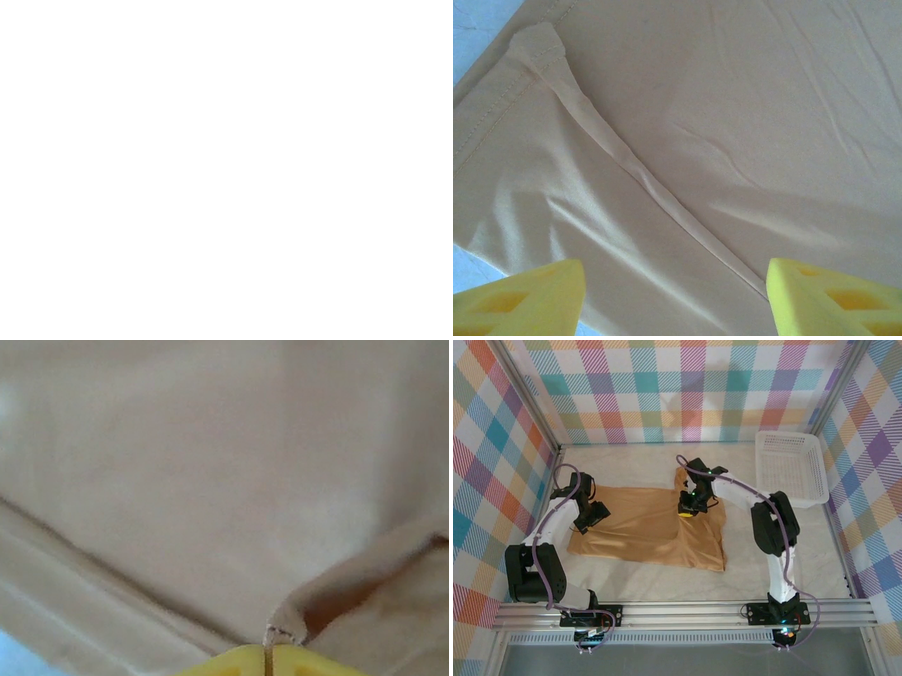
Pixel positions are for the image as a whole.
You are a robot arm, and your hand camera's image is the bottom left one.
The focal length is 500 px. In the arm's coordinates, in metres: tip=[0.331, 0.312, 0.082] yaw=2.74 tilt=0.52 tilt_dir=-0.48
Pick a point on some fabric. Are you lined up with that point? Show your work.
Fabric: at (241, 406)
Spot straight below the gripper: (353, 557)
Offset right in the picture ≈ -0.045 m
Offset up in the picture ≈ 0.030 m
Picture right, in the arm's axes = (cos(yaw), sin(yaw)) = (cos(2.74), sin(2.74)) = (-0.920, 0.391)
Picture up, in the arm's axes = (-sin(yaw), cos(yaw)) = (-0.391, -0.920)
Move = offset right × picture right + offset up × picture up = -0.045 × (-0.920, 0.391) + 0.030 × (-0.391, -0.920) = (0.030, -0.045) m
New position = tip + move = (0.331, 0.312) + (0.030, -0.045) = (0.361, 0.267) m
Distance to move = √(0.030² + (-0.045)²) = 0.054 m
Lined up (within 0.02 m)? 0.054 ≥ 0.02, so no
